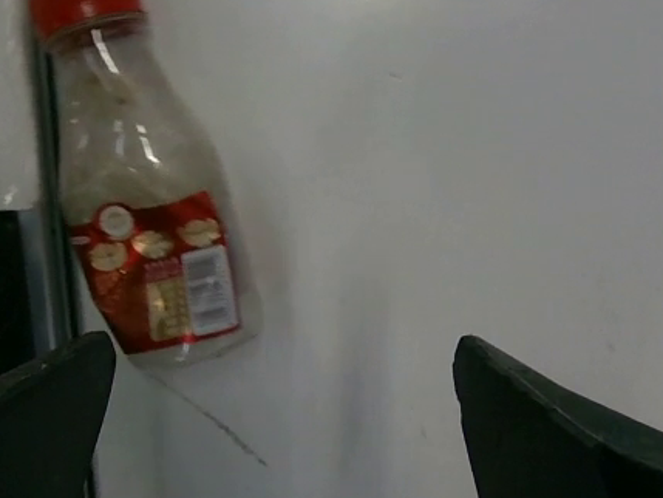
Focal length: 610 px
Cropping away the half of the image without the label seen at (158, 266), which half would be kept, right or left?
Left.
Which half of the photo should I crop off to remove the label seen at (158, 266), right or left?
Left.
